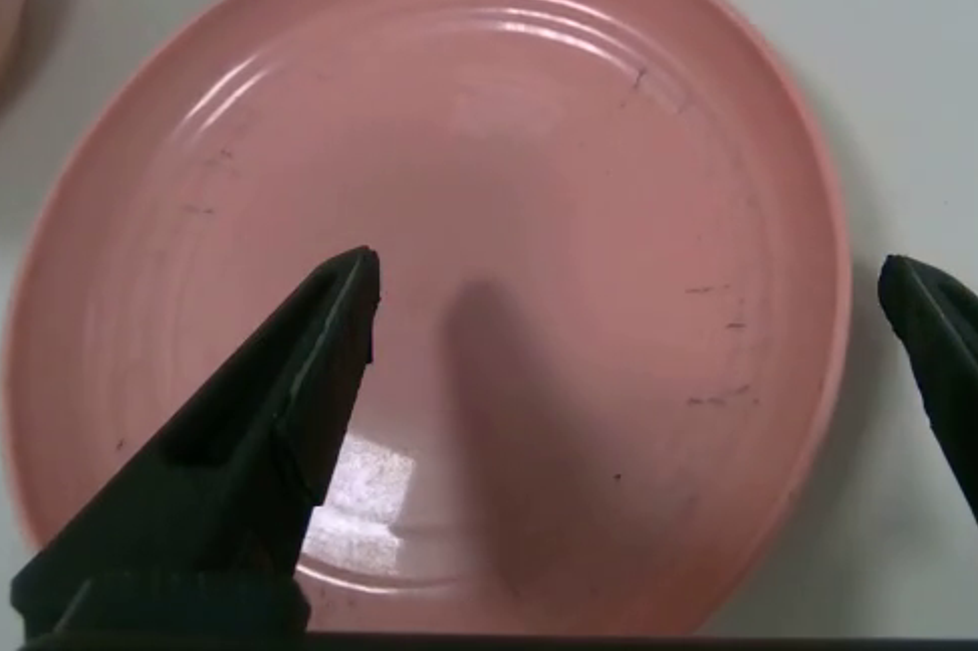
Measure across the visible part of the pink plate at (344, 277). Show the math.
True span ≈ 18.4 cm
Endpoints: (22, 272), (849, 285)
Span in the image = √((849 - 22)² + (285 - 272)²) = 827 px
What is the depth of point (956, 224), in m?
0.149
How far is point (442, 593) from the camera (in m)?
0.134
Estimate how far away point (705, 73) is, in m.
0.156
